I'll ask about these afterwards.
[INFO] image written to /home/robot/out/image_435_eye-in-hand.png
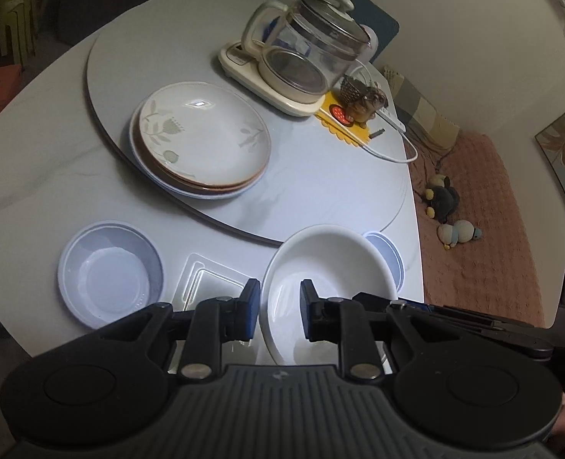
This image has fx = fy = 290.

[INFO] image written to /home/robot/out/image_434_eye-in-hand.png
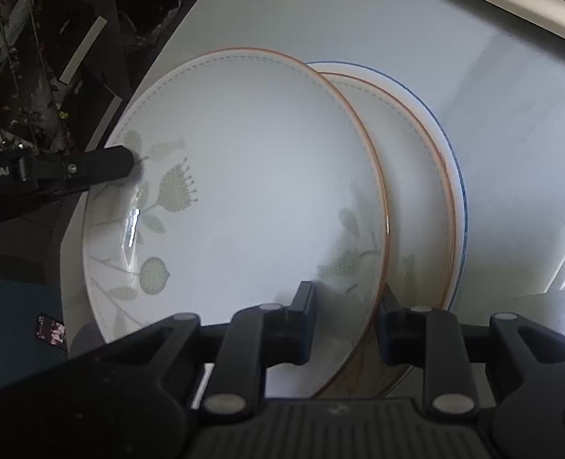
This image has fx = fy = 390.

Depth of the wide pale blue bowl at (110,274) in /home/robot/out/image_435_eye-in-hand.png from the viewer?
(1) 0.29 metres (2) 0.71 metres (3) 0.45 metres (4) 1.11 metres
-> (1)
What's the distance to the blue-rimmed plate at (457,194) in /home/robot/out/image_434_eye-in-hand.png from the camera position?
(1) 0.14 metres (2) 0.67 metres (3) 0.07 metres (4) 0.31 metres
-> (1)
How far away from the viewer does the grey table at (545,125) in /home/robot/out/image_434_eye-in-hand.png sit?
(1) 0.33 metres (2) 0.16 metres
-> (2)
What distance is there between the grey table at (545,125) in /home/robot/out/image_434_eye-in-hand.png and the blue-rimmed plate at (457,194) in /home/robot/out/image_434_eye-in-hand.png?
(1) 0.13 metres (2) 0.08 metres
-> (2)
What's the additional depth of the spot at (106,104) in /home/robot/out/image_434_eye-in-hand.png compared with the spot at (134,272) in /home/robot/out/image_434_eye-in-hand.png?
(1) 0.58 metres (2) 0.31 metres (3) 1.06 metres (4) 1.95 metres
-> (3)
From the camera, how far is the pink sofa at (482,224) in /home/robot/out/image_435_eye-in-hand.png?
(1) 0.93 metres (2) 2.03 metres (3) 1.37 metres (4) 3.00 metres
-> (3)
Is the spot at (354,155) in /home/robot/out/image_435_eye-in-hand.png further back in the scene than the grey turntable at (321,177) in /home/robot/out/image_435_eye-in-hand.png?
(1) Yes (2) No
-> (1)
